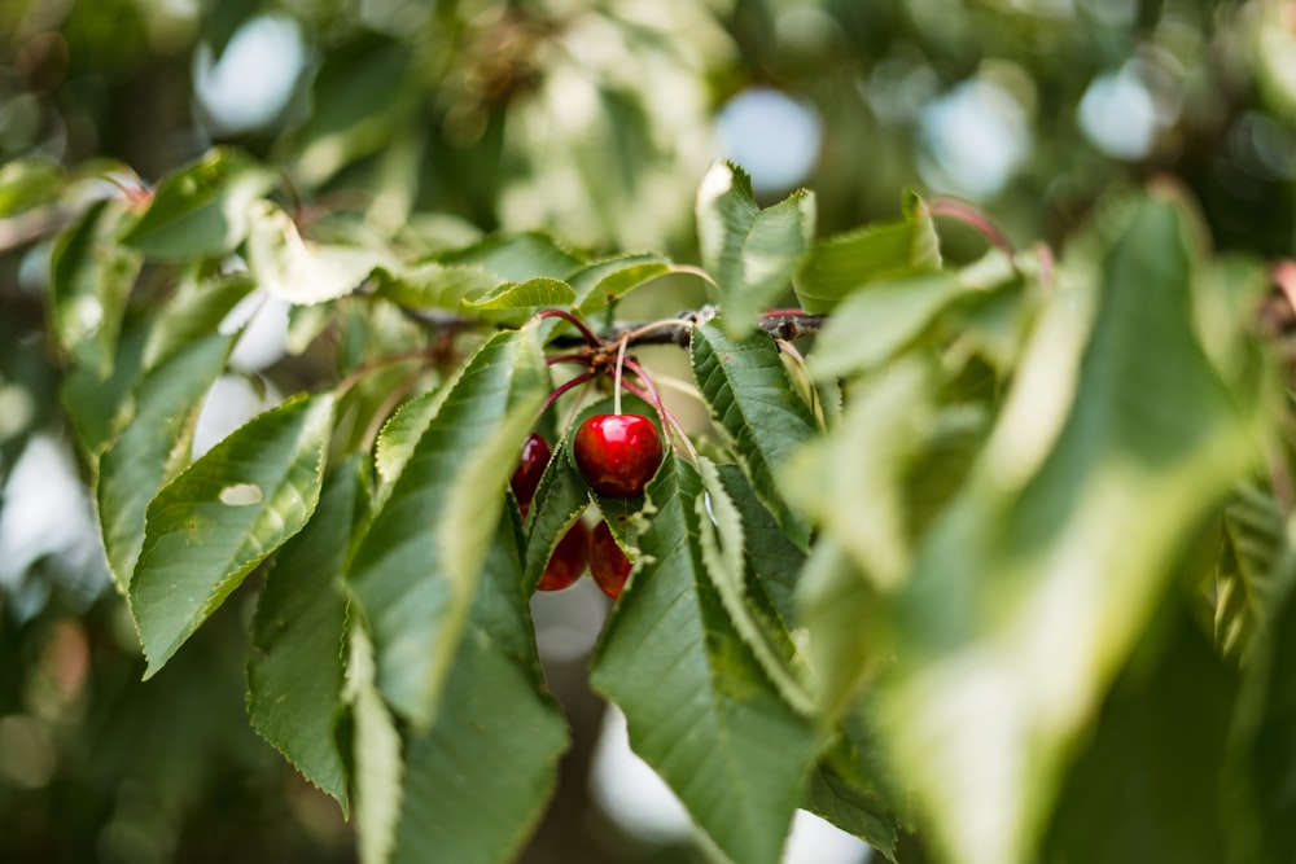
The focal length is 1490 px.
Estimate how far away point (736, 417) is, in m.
0.336
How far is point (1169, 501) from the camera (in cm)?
22.0
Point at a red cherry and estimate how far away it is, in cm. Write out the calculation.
Pixel: (617, 454)
Endpoints: (572, 447), (660, 459)
Apparent span = sqrt((660 - 572)^2 + (459 - 447)^2) = 89 px
Actual span ≈ 2.0 cm
Depth = focal length * actual span / apparent span = 1490 * 2.0 / 89 = 33.5 cm
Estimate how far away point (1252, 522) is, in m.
0.293
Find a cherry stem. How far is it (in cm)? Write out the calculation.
Pixel: (618, 375)
Endpoints: (614, 413), (625, 334)
Apparent span = sqrt((625 - 614)^2 + (413 - 334)^2) = 80 px
Actual span ≈ 1.9 cm
Depth = focal length * actual span / apparent span = 1490 * 1.9 / 80 = 35.4 cm
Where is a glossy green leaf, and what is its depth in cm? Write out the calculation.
Pixel: (443, 521)
Endpoints: (385, 696), (509, 330)
Apparent span = sqrt((509 - 385)^2 + (696 - 330)^2) = 386 px
Actual span ≈ 7.2 cm
Depth = focal length * actual span / apparent span = 1490 * 7.2 / 386 = 27.8 cm
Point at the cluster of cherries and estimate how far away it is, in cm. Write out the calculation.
Pixel: (605, 474)
Endpoints: (565, 587), (614, 415)
Apparent span = sqrt((614 - 565)^2 + (587 - 415)^2) = 179 px
Actual span ≈ 4.2 cm
Depth = focal length * actual span / apparent span = 1490 * 4.2 / 179 = 35.0 cm
